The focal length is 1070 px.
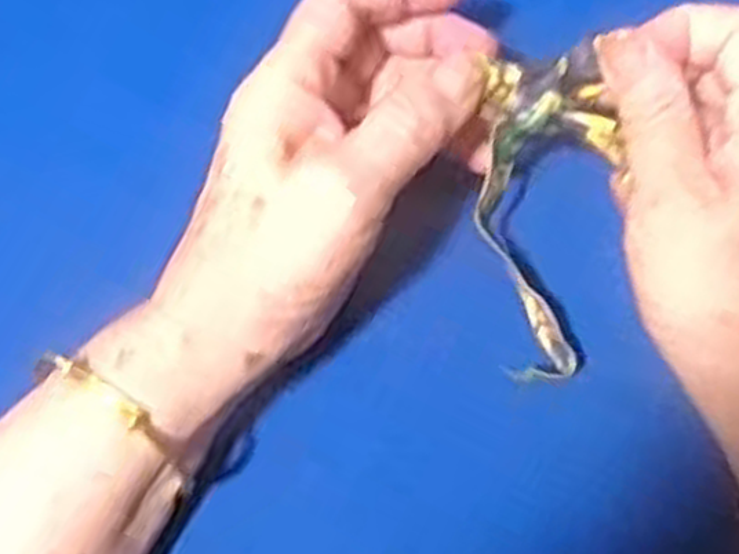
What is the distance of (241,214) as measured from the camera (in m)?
0.336

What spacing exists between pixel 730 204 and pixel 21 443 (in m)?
0.225

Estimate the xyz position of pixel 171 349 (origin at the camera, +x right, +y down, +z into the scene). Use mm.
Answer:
(-59, 21, 344)

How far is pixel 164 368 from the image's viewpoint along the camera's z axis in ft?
1.132

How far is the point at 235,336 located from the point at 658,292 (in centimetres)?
13.1

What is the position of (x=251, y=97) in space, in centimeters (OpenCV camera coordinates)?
(-3.6, -5.8, 34.5)

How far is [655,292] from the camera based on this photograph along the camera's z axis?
319 mm

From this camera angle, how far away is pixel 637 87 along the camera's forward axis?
0.328 m

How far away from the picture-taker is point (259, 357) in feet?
1.149

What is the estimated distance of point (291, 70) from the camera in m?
0.345

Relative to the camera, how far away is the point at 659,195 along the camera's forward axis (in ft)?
1.031

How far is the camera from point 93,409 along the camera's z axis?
1.134ft

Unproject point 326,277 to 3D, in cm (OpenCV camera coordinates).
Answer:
(-1.2, -0.1, 34.1)

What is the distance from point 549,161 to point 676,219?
0.111 meters

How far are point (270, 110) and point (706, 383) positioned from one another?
0.160m

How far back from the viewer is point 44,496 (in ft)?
1.124
